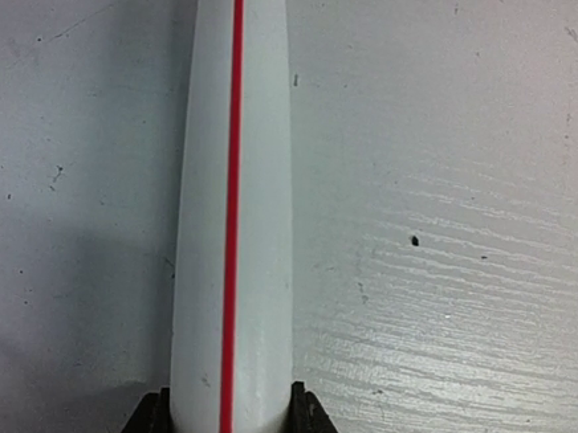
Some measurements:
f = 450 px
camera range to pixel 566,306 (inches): 4
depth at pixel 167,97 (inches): 5
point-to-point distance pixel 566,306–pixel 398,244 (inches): 2
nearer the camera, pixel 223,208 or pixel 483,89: pixel 223,208
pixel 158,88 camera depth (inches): 5
